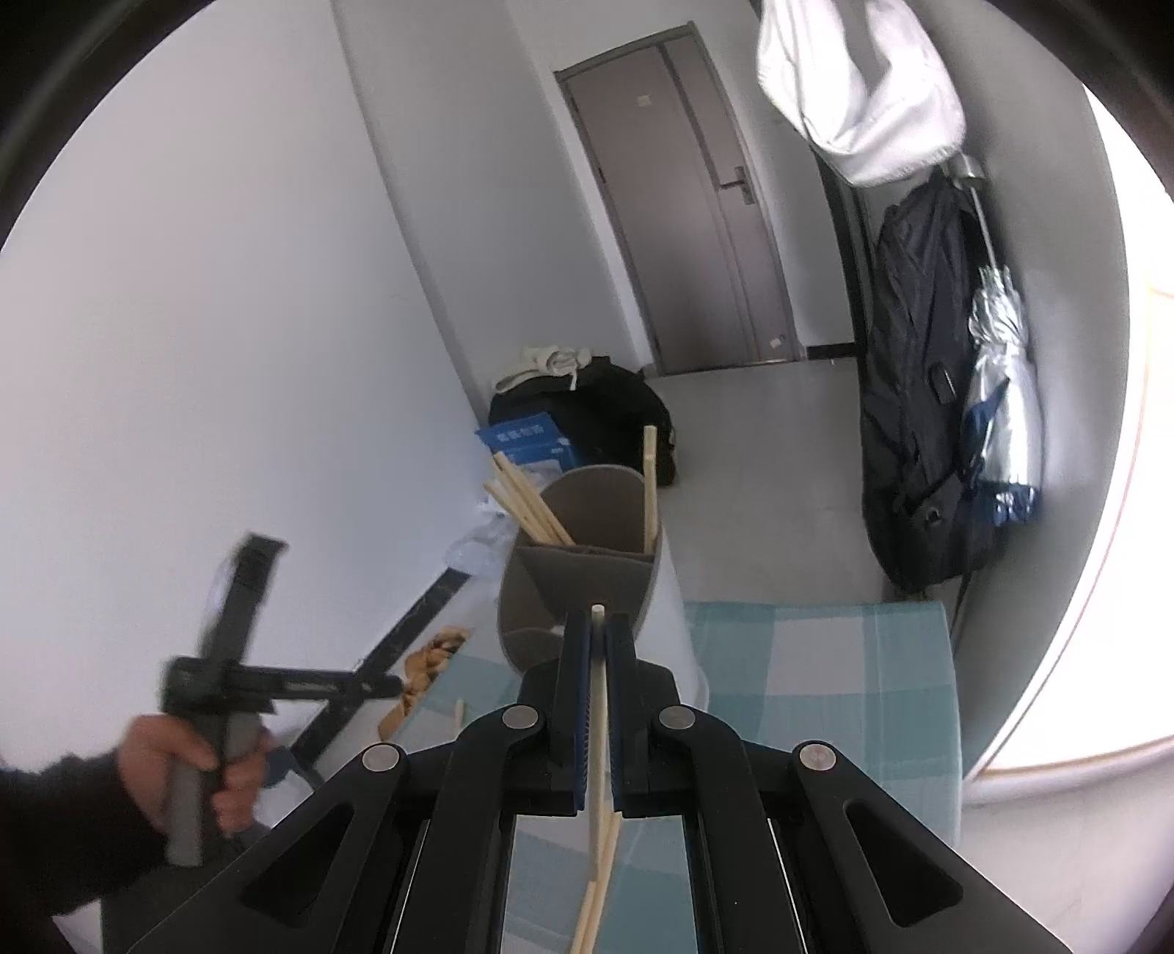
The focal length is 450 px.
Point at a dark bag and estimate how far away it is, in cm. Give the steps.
Position in the image: (605, 415)
Edges: (577, 453), (613, 364)
Span in pixels = sqrt((613 - 577)**2 + (453 - 364)**2) = 96 px
Physical span ~ 29.8 cm
Distance from the camera = focal length * physical span / span in pixels = 450 * 29.8 / 96 = 139.7 cm
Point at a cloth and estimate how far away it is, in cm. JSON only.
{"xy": [862, 680], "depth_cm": 26.9}
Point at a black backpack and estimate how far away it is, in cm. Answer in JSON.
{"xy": [927, 528], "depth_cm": 36.2}
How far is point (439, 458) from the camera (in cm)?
129.0
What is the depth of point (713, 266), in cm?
210.4
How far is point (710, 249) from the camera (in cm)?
205.6
